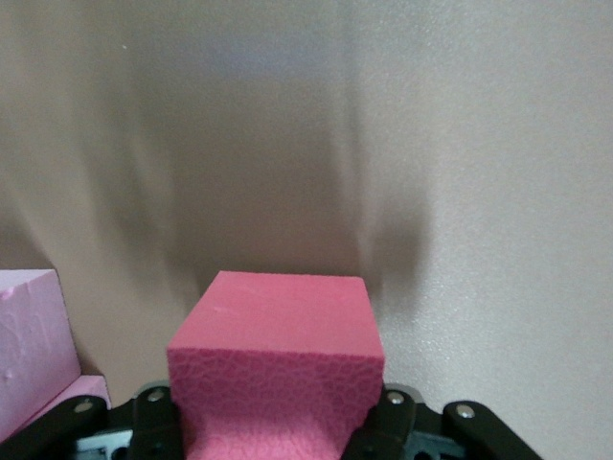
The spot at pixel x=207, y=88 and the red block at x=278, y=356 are 108 millimeters apart.
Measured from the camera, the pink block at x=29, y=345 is 162 millimeters away.
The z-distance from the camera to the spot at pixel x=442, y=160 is 144 millimeters.
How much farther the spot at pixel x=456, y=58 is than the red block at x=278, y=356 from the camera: 33 millimeters.
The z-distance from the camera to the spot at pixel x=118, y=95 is 153 millimeters.
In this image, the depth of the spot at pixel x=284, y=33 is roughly 140 millimeters.
